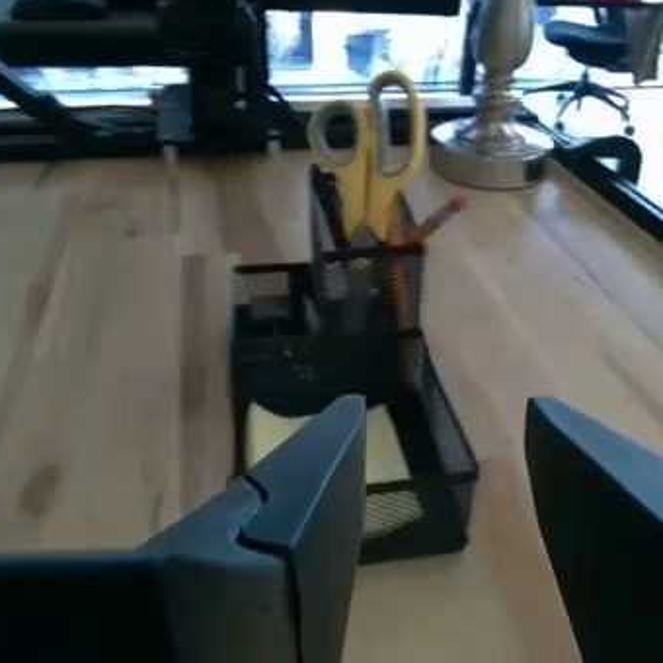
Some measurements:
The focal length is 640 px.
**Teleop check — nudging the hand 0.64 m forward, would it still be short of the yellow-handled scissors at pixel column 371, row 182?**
no

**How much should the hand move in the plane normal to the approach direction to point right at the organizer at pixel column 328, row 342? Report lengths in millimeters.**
47 mm to the left, 76 mm down

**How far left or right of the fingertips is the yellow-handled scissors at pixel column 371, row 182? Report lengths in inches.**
1.0 in to the left

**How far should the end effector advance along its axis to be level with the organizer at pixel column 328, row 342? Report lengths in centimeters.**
approx. 21.3 cm

